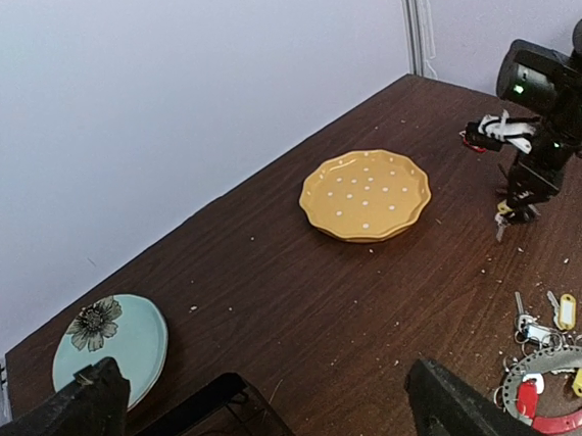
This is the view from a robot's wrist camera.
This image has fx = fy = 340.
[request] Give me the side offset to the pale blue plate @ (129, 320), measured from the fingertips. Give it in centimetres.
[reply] Looks like 20.2 cm left.
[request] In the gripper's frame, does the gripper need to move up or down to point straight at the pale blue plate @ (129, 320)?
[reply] Move the gripper down.
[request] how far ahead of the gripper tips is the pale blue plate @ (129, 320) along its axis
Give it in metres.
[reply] Approx. 0.274 m.
